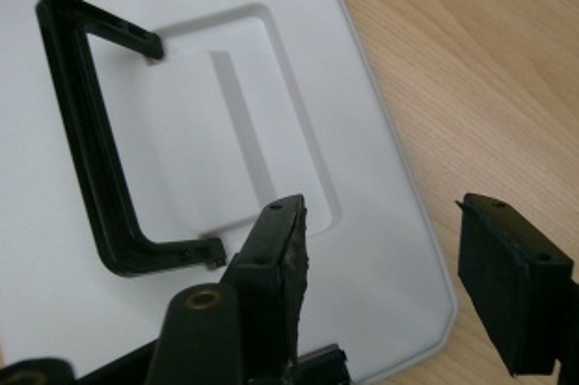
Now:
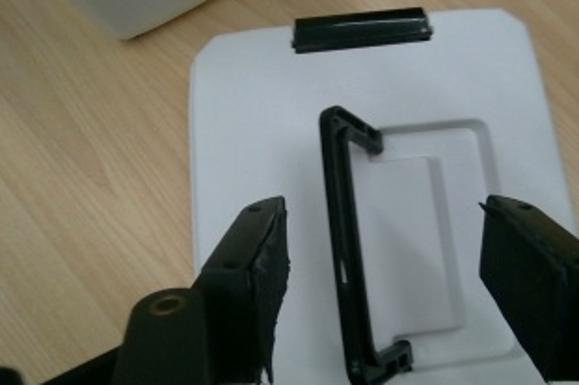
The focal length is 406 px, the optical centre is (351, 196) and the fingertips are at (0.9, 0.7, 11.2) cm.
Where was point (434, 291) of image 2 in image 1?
[235, 182]
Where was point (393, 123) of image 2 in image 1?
[169, 22]
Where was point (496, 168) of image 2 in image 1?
[285, 50]
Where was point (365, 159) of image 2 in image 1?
[142, 63]
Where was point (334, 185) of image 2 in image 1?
[59, 71]
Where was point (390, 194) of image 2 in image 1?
[175, 95]
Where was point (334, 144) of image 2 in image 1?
[54, 30]
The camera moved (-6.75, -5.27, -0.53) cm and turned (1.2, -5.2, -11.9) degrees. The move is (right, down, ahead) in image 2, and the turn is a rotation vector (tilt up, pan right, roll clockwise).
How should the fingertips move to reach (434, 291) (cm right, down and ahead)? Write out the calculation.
Match in image 1: (235, 182)
Lens distortion: small
Corrected for the turn = (235, 182) rotated by (-1.2, 5.2, 11.9) degrees = (278, 171)
Disparity in x = 278 - 434 = -156 px
Pixels from centre = 278 - 351 = -73 px
Depth = (focal length * move right - pixels from centre * move ahead) / disparity = (406 * (-6.75) - (-73) * (-0.53)) / (-156) = (-2740.5 - 38.69) / (-156) = -2779.19 / (-156) = 17.8 cm
Right of the camera = (x - centre x) * depth / focal length = (434 - 351) * 17.8 / 406 = 3.6 cm
Down from the camera = (y - centre y) * depth / focal length = (291 - 196) * 17.8 / 406 = 4.2 cm
From the fingertips = (right, down, depth) - fingertips = (3.6, 4.2, 17.8) - (0.9, 0.7, 11.2) = (2.7, 3.5, 6.6) cm
Between the fingers? no
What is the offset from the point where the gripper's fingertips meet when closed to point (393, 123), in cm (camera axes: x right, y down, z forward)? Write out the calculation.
Match in image 1: (169, 22)
Lens distortion: small
Corrected for the turn = (169, 22) rotated by (-1.2, 5.2, 11.9) degrees = (250, 9)
Disparity in x = 250 - 393 = -143 px
Pixels from centre = 250 - 351 = -101 px
Depth = (focal length * move right - pixels from centre * move ahead) / disparity = (406 * (-6.75) - (-101) * (-0.53)) / (-143) = (-2740.5 - 53.53) / (-143) = -2794.03 / (-143) = 19.5 cm
Right of the camera = (x - centre x) * depth / focal length = (393 - 351) * 19.5 / 406 = 2.0 cm
Down from the camera = (y - centre y) * depth / focal length = (123 - 196) * 19.5 / 406 = -3.5 cm
From the fingertips = (right, down, depth) - fingertips = (2.0, -3.5, 19.5) - (0.9, 0.7, 11.2) = (1.1, -4.2, 8.3) cm
Between the fingers? no
